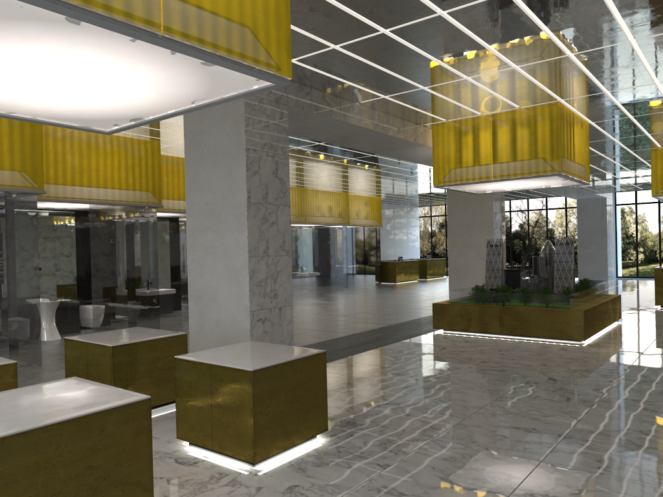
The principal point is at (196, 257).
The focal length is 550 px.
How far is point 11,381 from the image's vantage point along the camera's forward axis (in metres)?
6.92

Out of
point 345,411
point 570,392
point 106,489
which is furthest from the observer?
point 570,392

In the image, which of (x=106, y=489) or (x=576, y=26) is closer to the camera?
(x=106, y=489)

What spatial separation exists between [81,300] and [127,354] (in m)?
10.5

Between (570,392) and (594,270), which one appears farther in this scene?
(594,270)

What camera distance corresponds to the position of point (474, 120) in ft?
48.2

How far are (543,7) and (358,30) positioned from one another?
2.57 meters

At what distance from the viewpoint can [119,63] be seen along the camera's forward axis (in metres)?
4.84

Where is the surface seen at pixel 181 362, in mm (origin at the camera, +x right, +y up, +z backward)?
(-202, -1325, -6958)

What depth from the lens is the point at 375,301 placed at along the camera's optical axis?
25231 mm

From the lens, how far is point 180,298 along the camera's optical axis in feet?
77.6

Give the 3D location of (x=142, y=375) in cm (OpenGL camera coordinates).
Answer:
(-84, -181, -840)

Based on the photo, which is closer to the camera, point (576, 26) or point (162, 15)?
point (162, 15)

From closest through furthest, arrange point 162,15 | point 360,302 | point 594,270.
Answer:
1. point 162,15
2. point 360,302
3. point 594,270

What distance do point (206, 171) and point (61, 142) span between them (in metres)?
5.37

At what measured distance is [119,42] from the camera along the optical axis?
4362mm

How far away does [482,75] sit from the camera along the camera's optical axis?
36.5 feet

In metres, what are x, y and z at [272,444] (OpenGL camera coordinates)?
(0.87, -2.17, -6.40)

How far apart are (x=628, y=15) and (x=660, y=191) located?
52.7ft

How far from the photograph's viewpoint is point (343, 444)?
697cm

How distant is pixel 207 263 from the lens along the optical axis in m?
10.9

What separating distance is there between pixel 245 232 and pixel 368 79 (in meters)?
4.24

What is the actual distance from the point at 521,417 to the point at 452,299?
27.8 feet
